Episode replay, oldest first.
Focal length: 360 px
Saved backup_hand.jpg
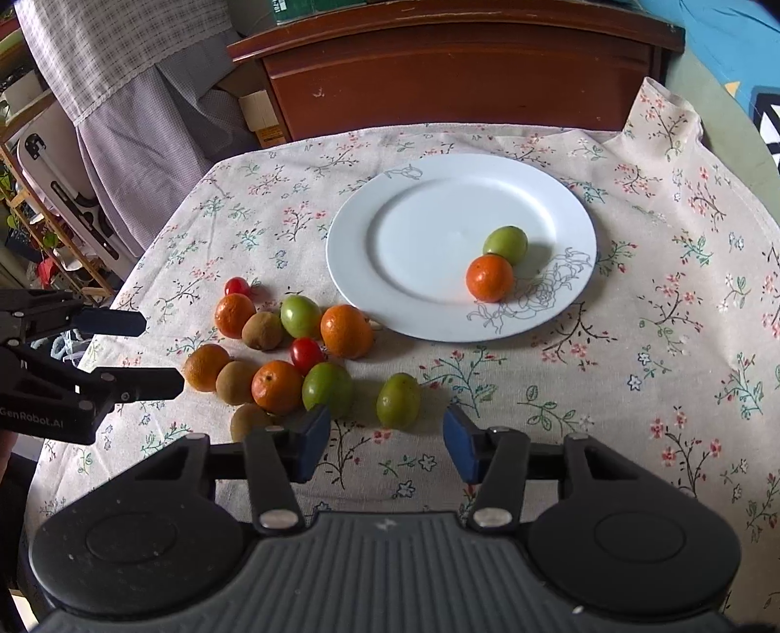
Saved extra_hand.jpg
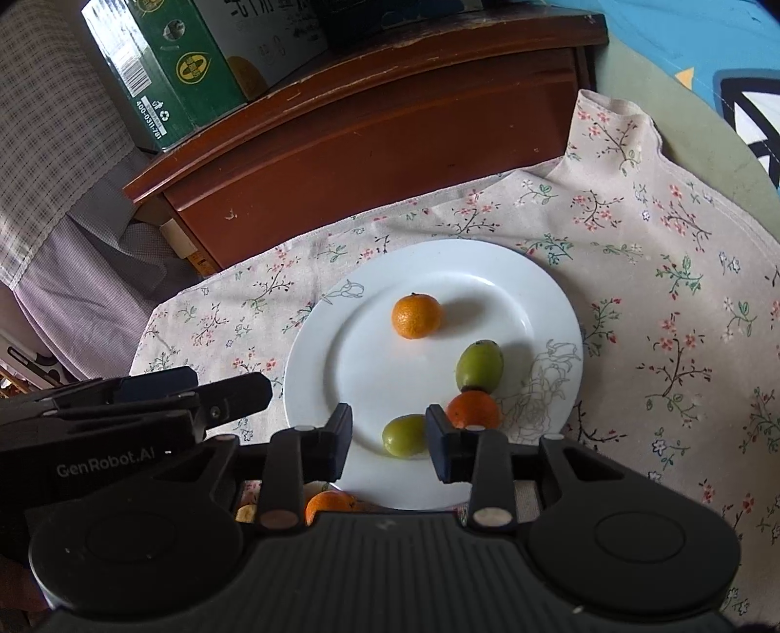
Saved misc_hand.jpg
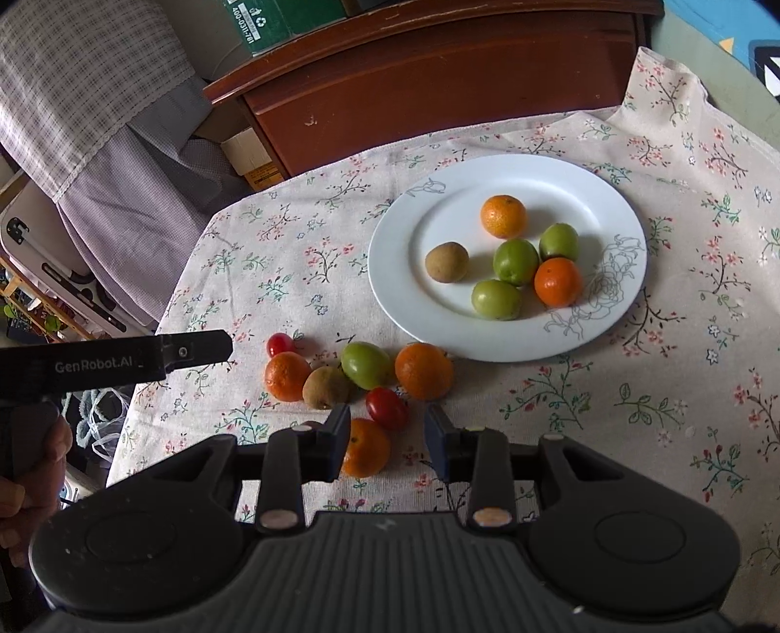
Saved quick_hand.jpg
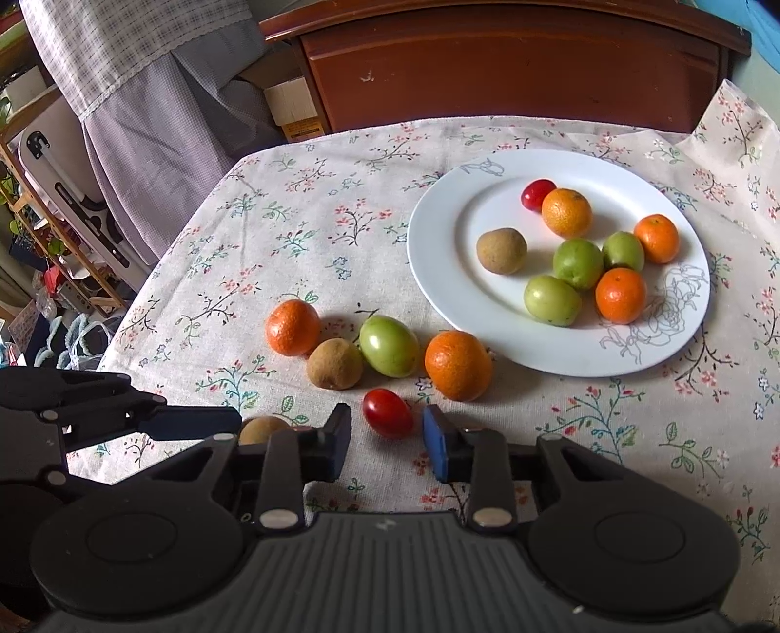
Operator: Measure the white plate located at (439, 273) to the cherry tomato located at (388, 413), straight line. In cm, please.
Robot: 8.9
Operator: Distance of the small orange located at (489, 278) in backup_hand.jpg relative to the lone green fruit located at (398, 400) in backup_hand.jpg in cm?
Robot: 9.0
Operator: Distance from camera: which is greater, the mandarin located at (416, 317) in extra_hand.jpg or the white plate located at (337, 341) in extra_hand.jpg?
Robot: white plate
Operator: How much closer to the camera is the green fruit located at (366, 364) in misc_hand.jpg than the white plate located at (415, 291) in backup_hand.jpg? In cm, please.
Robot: 3.3
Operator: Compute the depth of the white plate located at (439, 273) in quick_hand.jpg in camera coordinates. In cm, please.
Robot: 20.5
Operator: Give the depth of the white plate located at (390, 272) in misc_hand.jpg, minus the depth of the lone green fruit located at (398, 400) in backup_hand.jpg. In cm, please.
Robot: 7.2
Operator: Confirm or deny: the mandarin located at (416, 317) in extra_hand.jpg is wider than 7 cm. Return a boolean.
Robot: false
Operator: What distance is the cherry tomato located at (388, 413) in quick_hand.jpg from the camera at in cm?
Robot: 15.6
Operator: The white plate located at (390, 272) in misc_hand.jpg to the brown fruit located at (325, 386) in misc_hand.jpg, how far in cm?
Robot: 9.5
